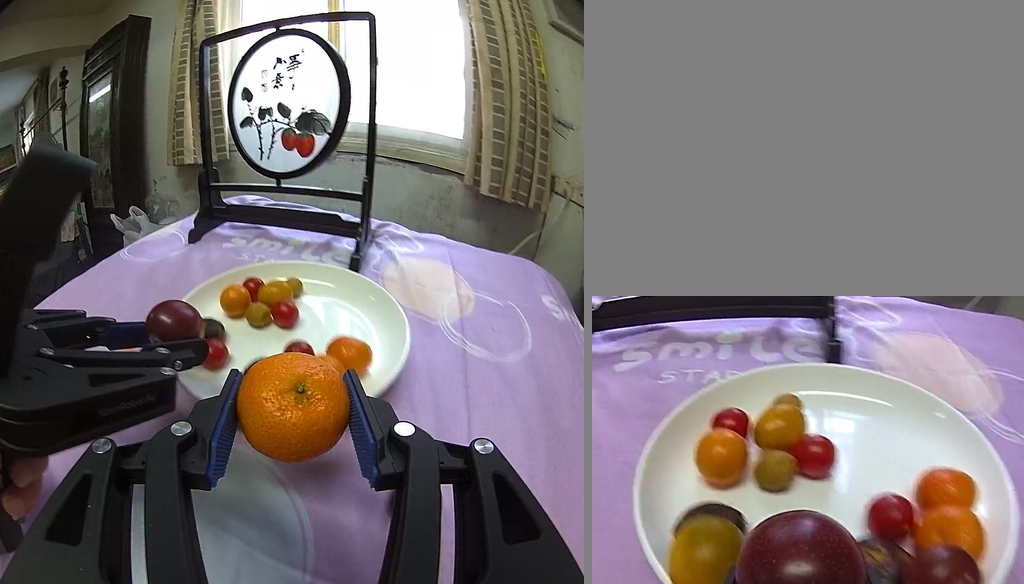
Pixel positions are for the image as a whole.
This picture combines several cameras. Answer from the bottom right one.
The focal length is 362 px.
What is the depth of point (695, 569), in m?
0.15
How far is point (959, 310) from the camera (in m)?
0.51
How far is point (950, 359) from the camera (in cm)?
39.5
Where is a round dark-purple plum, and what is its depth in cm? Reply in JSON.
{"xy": [803, 573], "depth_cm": 9.6}
